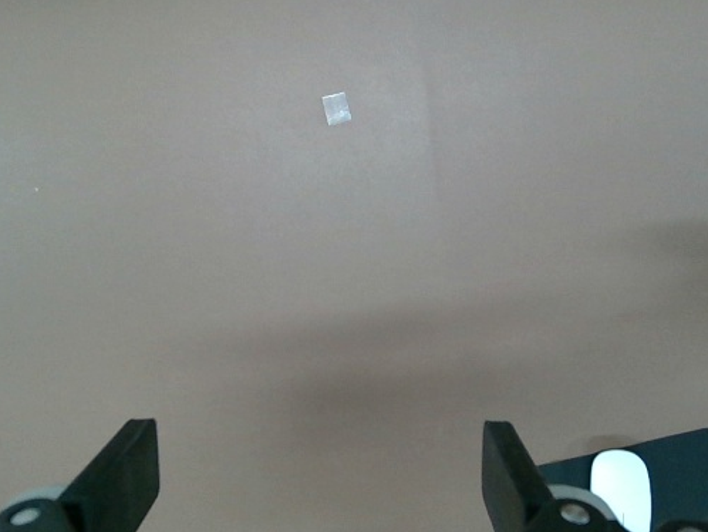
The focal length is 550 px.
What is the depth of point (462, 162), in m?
0.556
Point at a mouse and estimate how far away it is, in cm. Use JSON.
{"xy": [619, 491], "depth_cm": 55.2}
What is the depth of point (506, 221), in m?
0.556
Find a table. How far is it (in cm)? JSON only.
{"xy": [319, 448], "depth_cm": 57.6}
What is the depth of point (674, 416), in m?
0.558
